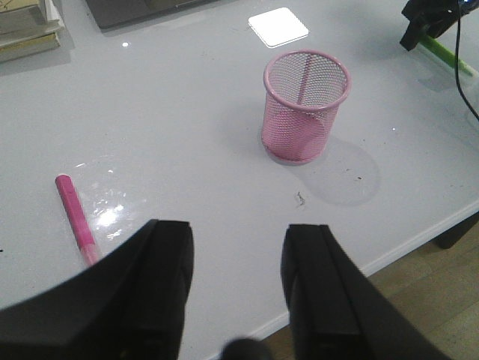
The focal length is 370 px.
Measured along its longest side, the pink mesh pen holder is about thirteen centimetres.
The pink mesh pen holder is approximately seven centimetres in width.
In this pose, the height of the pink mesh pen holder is ten centimetres.
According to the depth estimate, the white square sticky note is fifty-eight centimetres from the camera.
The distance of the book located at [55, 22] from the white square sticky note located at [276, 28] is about thirty-three centimetres.
